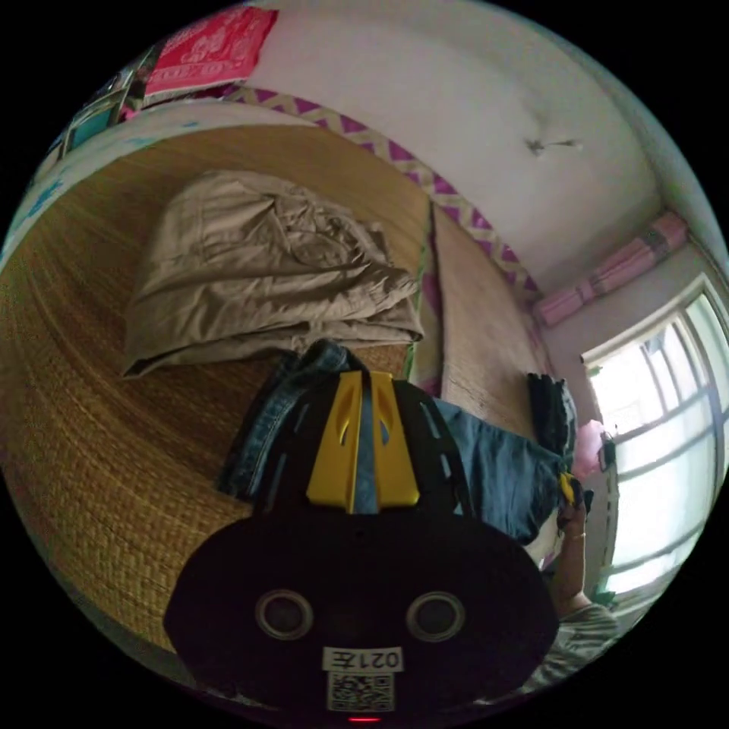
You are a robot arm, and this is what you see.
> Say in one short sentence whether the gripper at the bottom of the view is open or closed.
The gripper is nearly closed, with a narrow gap between its fingers.
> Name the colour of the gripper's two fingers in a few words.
Golden yellow
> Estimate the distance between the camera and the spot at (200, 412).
~7.1 inches.
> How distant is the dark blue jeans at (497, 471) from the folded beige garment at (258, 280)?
~22.1 inches.
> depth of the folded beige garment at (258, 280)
~8.7 inches.
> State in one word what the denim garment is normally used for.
Wearing
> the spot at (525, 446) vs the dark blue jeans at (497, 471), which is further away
The spot at (525, 446).
